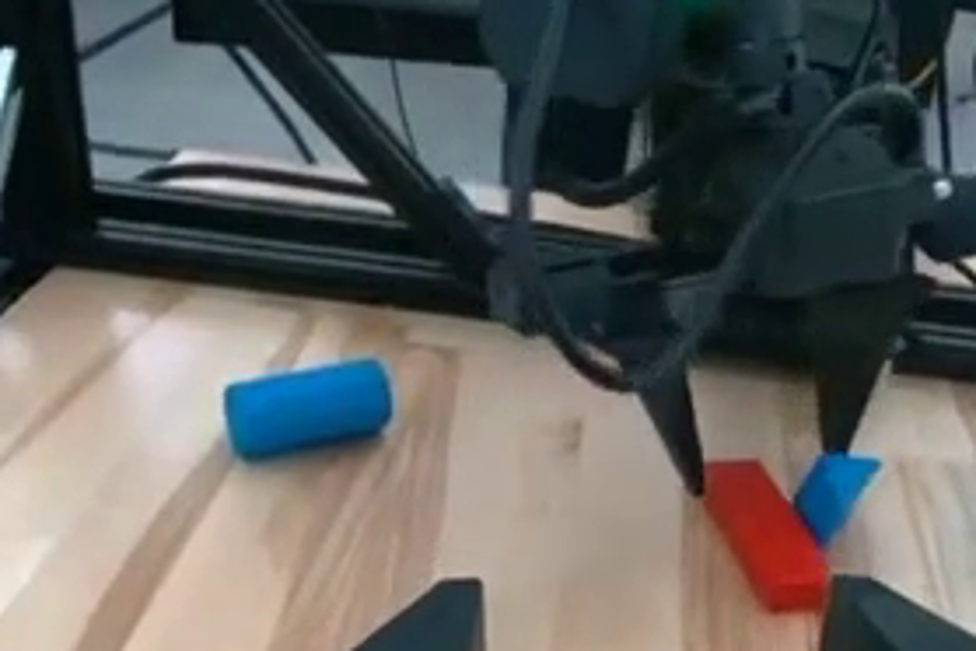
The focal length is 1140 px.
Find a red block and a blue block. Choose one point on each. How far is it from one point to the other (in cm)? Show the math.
Red block: pixel (771, 547), depth ≈ 41.2 cm
Blue block: pixel (841, 470), depth ≈ 43.4 cm
Offset across the image ≈ 4.1 cm
Depth offset = 43.4 - 41.2 = 2.2 cm
Total distance = √(offset across the image² + depth offset²) = √(4.1² + 2.2²) = 4.7 cm
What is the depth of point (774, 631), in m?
0.394
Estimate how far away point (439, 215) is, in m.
0.538
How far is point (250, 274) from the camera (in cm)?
56.6
